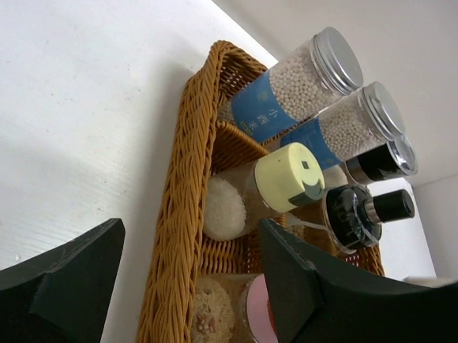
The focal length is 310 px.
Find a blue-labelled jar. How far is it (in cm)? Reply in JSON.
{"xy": [321, 72], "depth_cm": 24.6}
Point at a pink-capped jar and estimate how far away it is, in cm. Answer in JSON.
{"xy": [232, 324], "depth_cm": 19.3}
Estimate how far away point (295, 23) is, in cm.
51.5
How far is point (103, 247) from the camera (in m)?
0.121
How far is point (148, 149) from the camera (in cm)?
29.3
